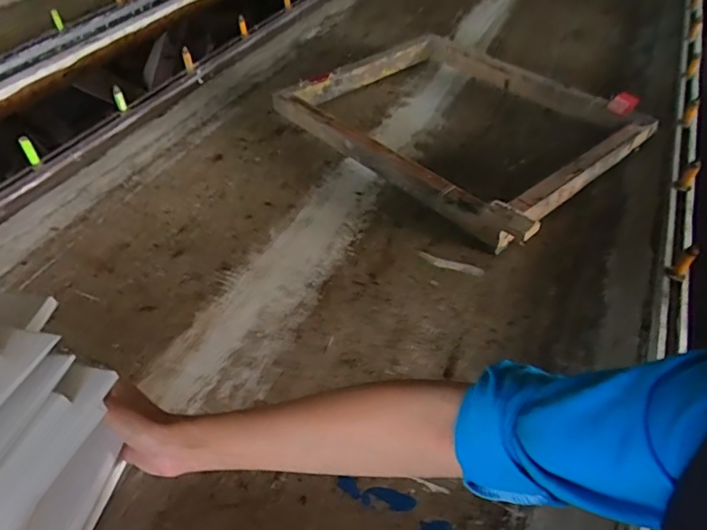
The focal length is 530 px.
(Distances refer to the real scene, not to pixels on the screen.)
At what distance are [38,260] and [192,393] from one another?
32.4 centimetres

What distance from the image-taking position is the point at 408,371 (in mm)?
581

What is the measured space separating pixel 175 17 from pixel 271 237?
1.000 meters

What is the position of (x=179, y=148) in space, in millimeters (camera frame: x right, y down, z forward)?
(-297, -199, 910)

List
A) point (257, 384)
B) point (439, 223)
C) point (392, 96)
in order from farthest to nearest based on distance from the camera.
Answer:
point (392, 96) → point (439, 223) → point (257, 384)

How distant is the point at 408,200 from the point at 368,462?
458 mm

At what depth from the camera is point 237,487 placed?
0.494m

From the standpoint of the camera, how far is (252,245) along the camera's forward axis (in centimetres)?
73.1

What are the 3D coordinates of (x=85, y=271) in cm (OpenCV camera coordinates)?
(-34.9, 0.8, 69.6)

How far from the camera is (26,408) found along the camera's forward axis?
0.315 meters

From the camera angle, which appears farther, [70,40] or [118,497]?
[70,40]

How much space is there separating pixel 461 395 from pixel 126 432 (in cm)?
26.4

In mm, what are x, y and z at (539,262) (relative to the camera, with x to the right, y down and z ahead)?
(248, -3, 710)

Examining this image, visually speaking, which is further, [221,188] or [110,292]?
[221,188]

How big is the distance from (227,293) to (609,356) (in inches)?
17.99

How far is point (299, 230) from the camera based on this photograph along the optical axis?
2.482 ft

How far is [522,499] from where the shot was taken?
0.322 meters

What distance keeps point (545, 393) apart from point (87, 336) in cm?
51.4

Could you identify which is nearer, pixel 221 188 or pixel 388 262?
pixel 388 262

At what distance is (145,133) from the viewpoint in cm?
95.0

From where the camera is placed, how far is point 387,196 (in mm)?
803

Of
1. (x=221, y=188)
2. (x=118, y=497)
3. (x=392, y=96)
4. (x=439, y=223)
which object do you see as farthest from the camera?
(x=392, y=96)

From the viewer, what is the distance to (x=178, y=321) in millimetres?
638
